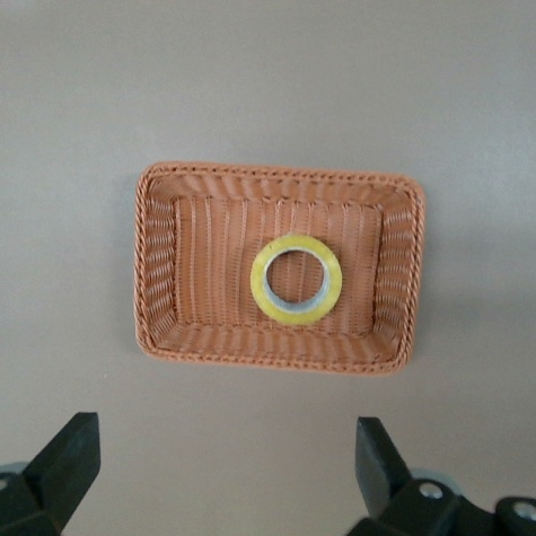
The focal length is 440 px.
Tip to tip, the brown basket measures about 34 cm.
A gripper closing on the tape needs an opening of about 11 cm.
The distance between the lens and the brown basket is 58 cm.
